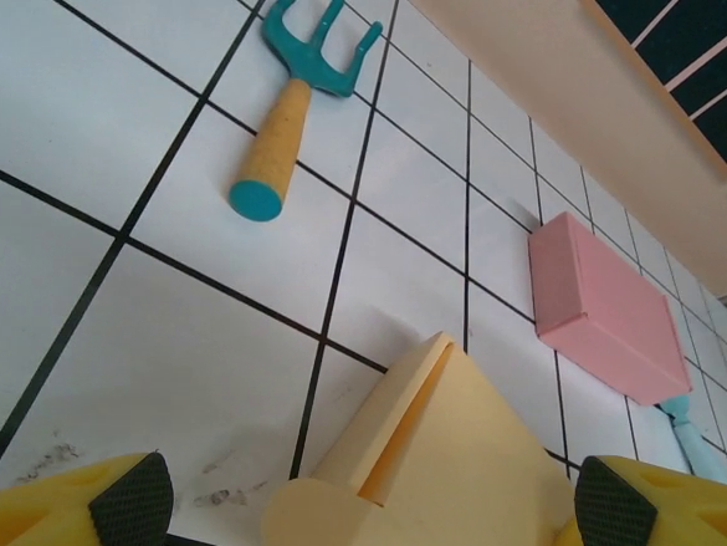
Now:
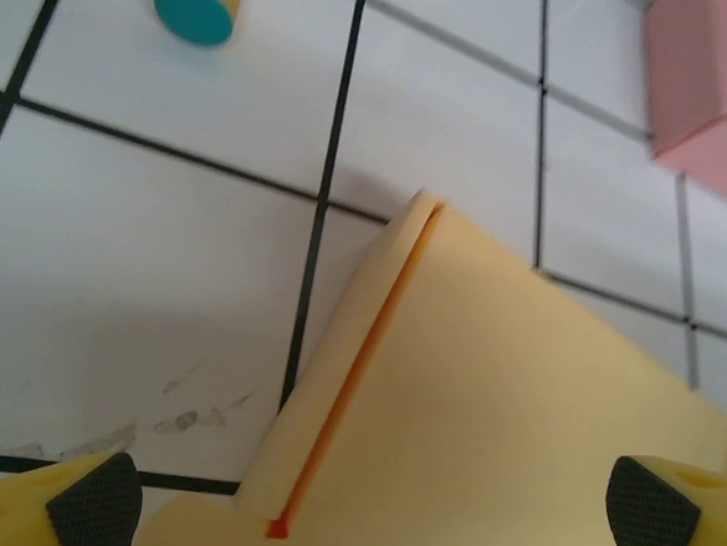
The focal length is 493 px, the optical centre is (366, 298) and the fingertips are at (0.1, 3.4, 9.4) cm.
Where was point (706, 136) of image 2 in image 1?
[569, 326]
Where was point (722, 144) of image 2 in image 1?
[580, 333]
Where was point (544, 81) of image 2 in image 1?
[467, 274]
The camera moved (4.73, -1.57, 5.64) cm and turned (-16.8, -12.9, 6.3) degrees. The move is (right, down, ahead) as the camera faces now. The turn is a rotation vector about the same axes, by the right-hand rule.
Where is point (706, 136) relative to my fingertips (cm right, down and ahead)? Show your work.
Match in image 1: (569, 326)
Lens distortion: small, but the parallax is too slight for a reliable depth
Depth ≈ 24.3 cm
Right of the camera ≈ 17.0 cm
Down from the camera ≈ -8.1 cm
Offset = (right, down, depth) - fingertips = (17.0, -8.1, 24.3) - (0.1, 3.4, 9.4) = (16.9, -11.5, 14.9) cm
Between the fingers? no
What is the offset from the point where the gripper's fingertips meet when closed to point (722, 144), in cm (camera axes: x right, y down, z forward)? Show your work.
Match in image 1: (580, 333)
Lens distortion: small, but the parallax is too slight for a reliable depth
Depth ≈ 24.7 cm
Right of the camera ≈ 18.1 cm
Down from the camera ≈ -7.8 cm
Offset = (right, down, depth) - fingertips = (18.1, -7.8, 24.7) - (0.1, 3.4, 9.4) = (18.0, -11.2, 15.3) cm
Between the fingers? no
